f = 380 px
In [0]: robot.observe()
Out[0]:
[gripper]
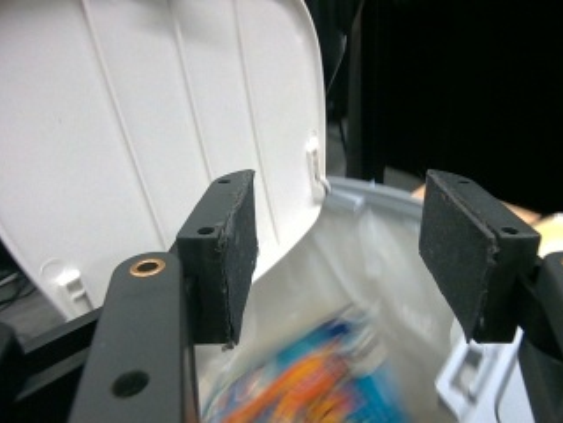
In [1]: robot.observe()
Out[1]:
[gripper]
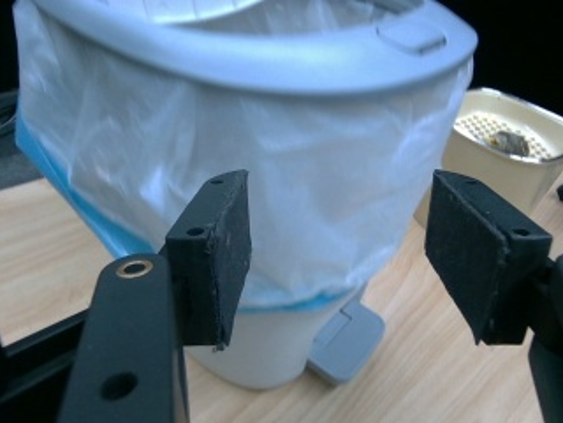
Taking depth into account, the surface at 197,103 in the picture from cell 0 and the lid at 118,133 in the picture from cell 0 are 4 cm apart.
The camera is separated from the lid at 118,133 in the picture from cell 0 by 15 cm.
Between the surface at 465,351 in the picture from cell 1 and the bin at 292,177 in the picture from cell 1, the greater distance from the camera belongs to the surface at 465,351 in the picture from cell 1.
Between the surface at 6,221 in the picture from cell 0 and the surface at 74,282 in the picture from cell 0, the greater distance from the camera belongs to the surface at 74,282 in the picture from cell 0.
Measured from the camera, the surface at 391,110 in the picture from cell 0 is 151 cm away.
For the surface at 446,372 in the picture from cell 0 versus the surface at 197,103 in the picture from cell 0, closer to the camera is the surface at 446,372 in the picture from cell 0.
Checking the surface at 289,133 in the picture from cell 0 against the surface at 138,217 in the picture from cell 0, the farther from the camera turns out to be the surface at 289,133 in the picture from cell 0.
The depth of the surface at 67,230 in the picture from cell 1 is 41 cm.
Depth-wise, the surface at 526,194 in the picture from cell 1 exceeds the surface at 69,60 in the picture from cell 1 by 19 cm.
